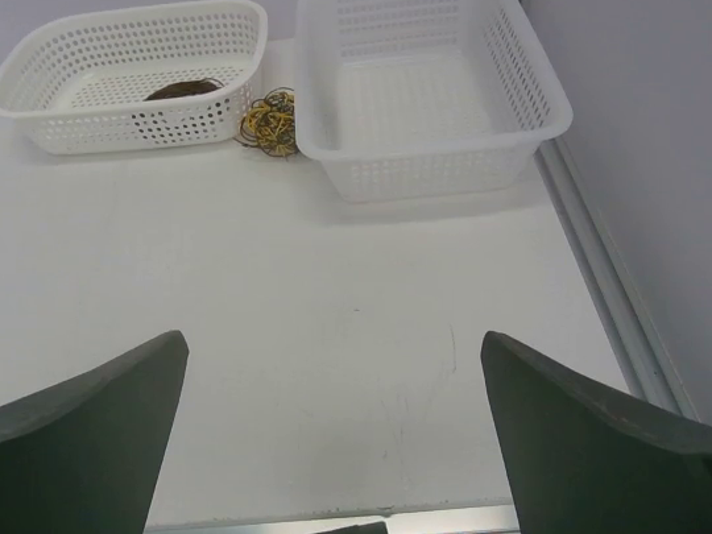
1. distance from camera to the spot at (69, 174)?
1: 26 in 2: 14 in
1
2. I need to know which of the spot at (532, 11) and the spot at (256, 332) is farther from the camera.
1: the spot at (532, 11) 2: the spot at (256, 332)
1
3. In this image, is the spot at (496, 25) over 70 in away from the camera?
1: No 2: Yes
1
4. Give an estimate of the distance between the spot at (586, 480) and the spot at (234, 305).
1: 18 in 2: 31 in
1
